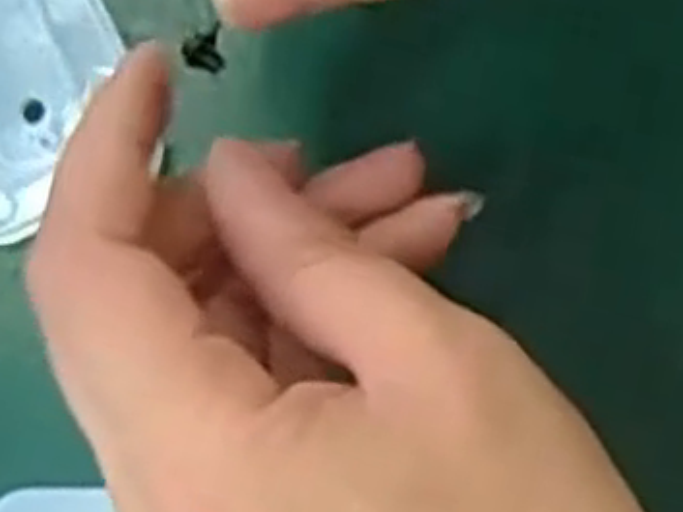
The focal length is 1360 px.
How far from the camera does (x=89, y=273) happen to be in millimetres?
197

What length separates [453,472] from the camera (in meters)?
0.19

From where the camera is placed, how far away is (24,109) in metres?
0.29

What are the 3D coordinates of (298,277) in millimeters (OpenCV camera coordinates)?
(-7, 3, 216)

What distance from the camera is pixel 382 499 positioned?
0.19 meters

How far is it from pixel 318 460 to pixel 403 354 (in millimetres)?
24

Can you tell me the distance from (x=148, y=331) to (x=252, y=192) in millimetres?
41

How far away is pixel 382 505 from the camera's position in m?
0.19

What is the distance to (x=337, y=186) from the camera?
250 mm

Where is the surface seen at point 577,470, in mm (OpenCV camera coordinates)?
(35, 32, 200)

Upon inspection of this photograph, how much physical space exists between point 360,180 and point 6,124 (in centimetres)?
8.1

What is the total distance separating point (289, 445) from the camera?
188 mm

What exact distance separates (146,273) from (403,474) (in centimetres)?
4.7

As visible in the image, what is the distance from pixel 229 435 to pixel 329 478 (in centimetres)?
1.5

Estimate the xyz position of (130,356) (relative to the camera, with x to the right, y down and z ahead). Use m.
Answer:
(-0.030, 0.014, 0.192)

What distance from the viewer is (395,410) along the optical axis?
0.20m

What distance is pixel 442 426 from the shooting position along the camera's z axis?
0.636 ft
